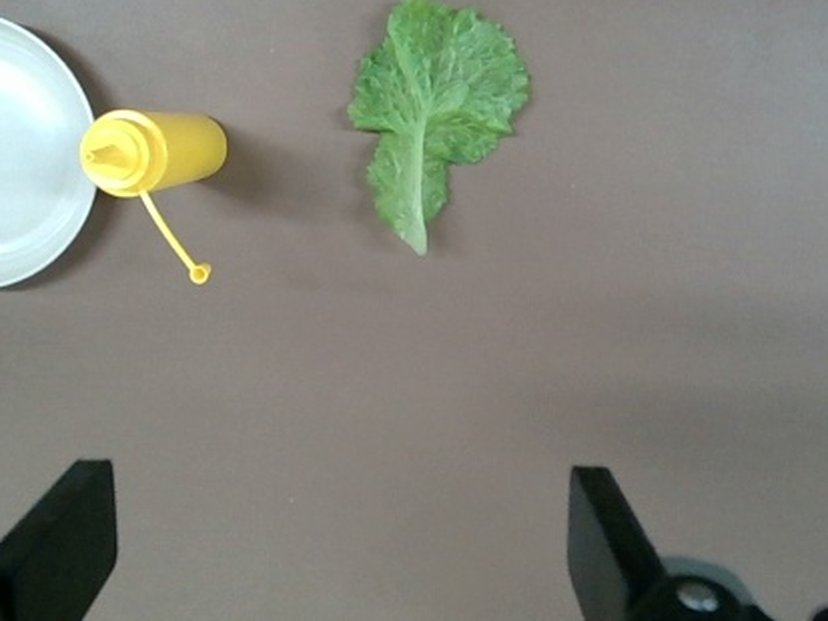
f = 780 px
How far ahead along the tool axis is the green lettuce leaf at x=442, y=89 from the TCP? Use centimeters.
38.3 centimeters
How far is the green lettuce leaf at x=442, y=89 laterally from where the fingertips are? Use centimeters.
4.3 centimeters to the right
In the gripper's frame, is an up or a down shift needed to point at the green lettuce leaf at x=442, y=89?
up
